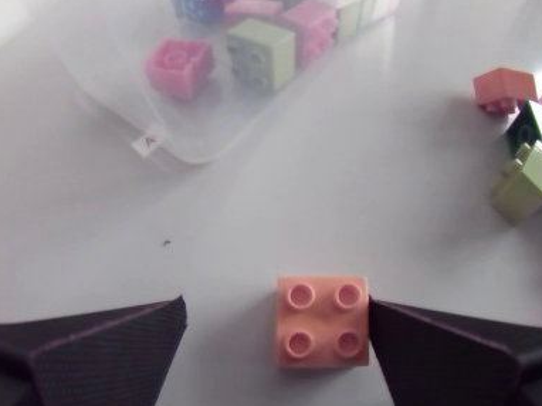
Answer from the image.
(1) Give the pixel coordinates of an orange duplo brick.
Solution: (324, 321)
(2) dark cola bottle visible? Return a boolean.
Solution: false
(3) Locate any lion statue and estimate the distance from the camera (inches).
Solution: not in this picture
